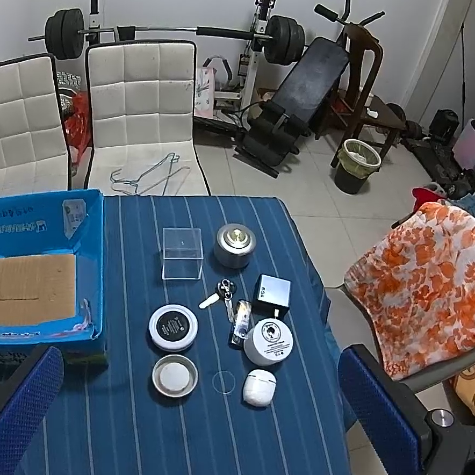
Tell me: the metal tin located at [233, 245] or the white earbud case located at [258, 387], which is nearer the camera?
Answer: That would be the white earbud case.
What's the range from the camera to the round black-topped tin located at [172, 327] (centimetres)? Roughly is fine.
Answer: The camera is 49 centimetres from the round black-topped tin located at [172, 327].
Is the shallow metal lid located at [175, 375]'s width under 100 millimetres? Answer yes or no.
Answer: yes
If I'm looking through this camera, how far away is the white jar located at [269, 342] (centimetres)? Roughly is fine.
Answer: 47 centimetres from the camera.
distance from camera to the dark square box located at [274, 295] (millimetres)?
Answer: Roughly 530 millimetres from the viewpoint.
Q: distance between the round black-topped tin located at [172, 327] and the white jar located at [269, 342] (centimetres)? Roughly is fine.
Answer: My estimate is 15 centimetres.
